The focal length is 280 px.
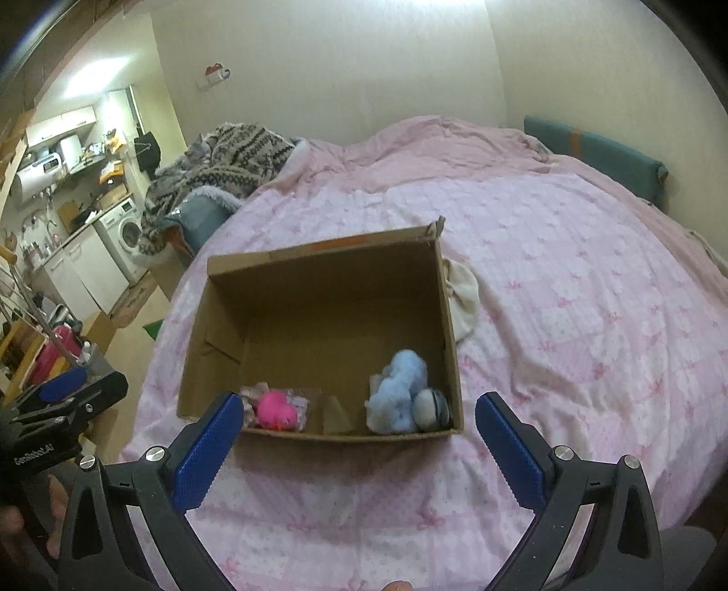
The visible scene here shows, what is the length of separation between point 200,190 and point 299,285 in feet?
1.839

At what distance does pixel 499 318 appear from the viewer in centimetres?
36.3

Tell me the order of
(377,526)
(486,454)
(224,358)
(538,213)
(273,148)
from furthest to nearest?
(273,148)
(538,213)
(224,358)
(486,454)
(377,526)

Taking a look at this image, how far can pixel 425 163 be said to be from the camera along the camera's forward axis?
3.486 ft

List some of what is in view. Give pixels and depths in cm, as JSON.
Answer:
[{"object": "blue plush", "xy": [397, 391], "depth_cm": 21.5}, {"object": "striped ball", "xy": [432, 409], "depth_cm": 21.6}, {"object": "pink bed", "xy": [568, 318], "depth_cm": 32.1}, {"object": "open cardboard box", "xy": [319, 291], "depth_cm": 35.6}, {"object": "pink plush", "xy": [275, 409], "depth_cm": 28.5}]

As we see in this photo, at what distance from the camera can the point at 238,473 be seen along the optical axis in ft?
0.883

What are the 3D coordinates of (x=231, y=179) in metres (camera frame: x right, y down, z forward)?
(-0.393, -0.411, 0.708)

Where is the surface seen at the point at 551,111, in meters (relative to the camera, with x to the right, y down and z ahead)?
(1.011, -1.084, 0.921)

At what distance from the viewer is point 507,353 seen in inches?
12.88

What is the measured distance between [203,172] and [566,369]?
3.093 ft

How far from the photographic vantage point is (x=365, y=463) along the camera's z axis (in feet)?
0.857

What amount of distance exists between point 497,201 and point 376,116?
119.0cm

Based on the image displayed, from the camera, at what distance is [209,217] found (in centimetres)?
64.5

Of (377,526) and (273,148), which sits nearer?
(377,526)

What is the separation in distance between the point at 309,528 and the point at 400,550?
0.094 m

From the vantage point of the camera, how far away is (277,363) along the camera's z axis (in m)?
0.361

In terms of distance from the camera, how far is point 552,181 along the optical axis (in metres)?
0.701

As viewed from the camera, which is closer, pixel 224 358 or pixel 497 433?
pixel 497 433
